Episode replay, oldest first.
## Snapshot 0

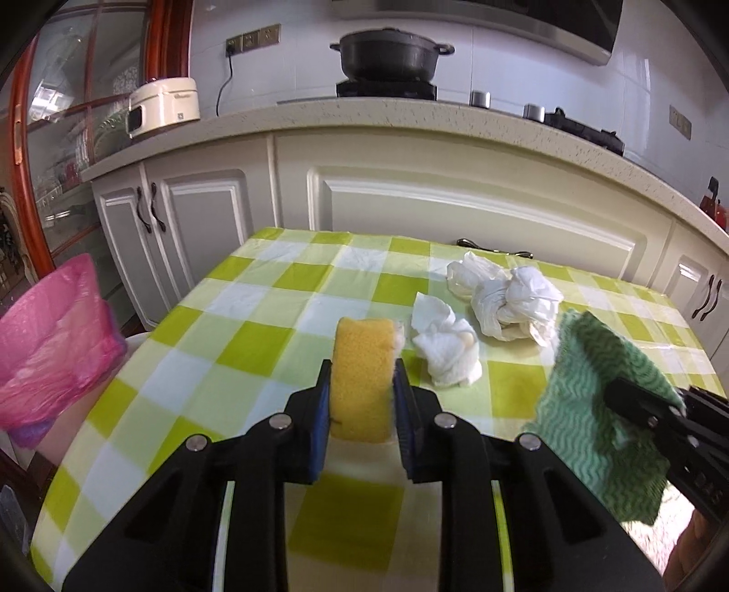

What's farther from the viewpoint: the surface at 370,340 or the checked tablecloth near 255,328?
the checked tablecloth near 255,328

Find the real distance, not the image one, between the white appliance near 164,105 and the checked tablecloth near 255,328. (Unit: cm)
90.5 cm

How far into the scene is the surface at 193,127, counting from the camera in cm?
36.1 cm

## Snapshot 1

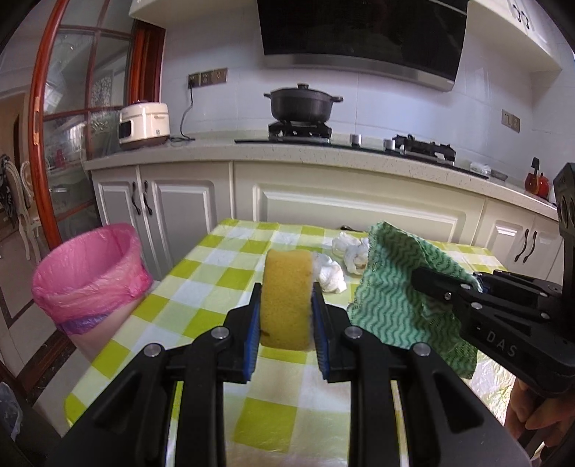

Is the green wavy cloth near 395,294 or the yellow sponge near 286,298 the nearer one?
the yellow sponge

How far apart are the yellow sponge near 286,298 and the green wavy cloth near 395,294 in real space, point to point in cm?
10.2 cm

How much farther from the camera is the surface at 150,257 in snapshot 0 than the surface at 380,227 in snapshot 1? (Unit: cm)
45.2 cm

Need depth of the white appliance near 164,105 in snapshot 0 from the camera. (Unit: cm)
56.5 cm

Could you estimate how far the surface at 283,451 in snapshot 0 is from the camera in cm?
7.1 cm

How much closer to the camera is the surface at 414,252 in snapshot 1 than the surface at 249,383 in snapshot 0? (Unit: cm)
4.5 cm

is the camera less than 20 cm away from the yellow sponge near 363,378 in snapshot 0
yes

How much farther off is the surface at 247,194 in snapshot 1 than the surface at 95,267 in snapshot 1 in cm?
24.0 cm

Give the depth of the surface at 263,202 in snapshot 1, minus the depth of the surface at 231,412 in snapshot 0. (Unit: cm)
44.7 cm

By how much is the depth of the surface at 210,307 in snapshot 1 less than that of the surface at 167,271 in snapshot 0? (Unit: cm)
31.7 cm

